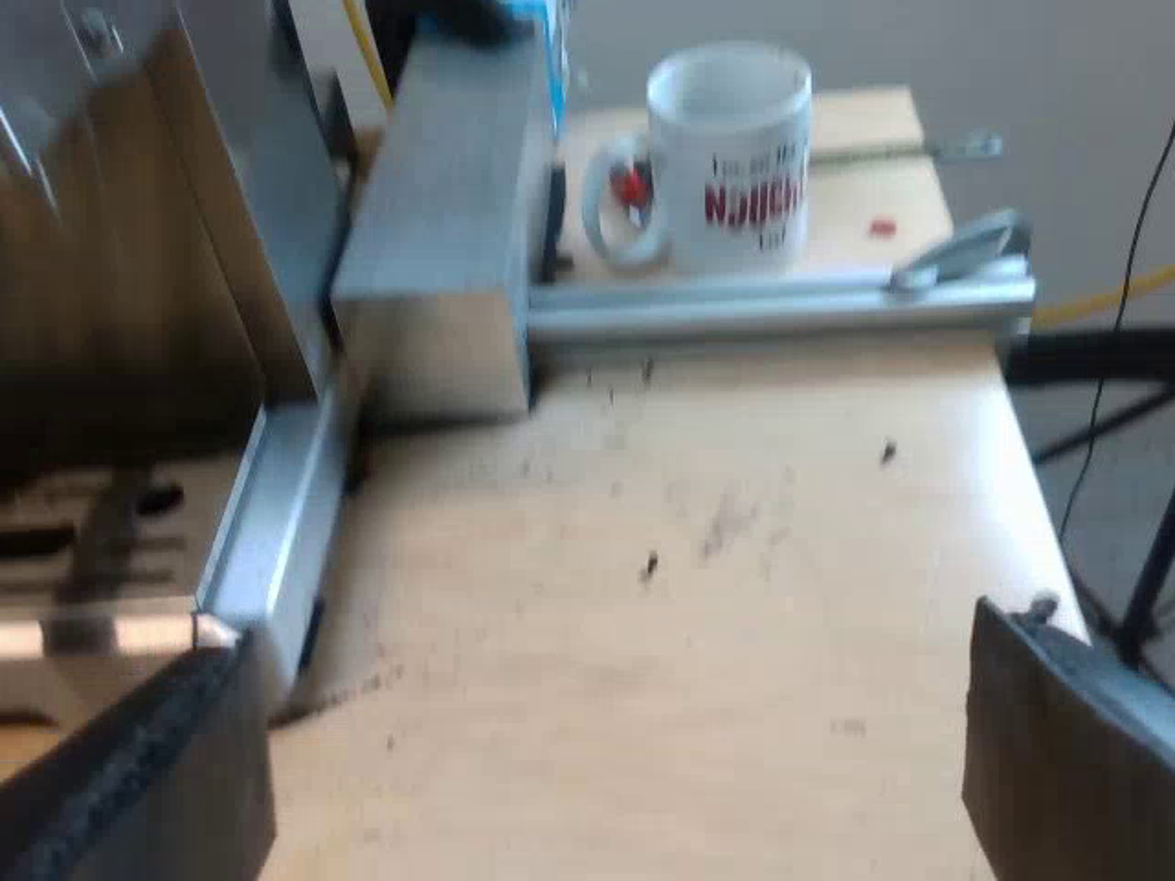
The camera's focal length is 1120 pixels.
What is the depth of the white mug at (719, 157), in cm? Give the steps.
Real size: about 10.4 cm
Endpoints: (596, 153), (806, 160)
Size in pixels = sqrt((806 - 596)^2 + (160 - 153)^2) = 210 px
Distance from the camera = focal length * real size / size in pixels = 1120 * 10.4 / 210 = 55.5 cm
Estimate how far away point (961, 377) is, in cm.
52.0
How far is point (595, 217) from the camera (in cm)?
57.3
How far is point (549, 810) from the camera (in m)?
0.383
